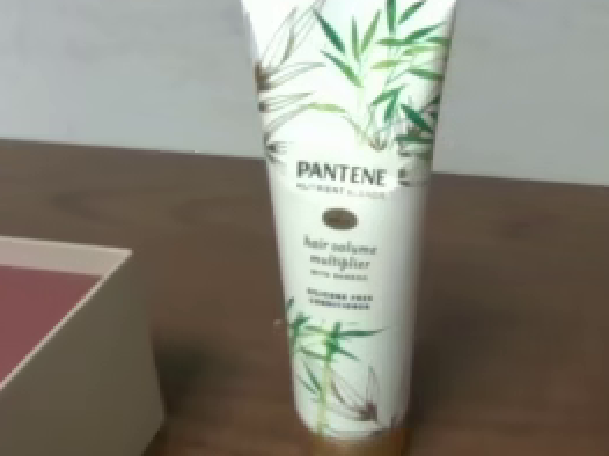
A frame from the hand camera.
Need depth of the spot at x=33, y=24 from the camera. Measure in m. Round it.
0.65 m
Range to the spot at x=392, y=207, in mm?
267 mm
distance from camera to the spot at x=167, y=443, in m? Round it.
0.36 m
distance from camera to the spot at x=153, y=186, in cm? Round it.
62 cm
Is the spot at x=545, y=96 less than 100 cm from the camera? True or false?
true
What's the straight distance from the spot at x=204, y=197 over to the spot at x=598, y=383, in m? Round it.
0.34 m
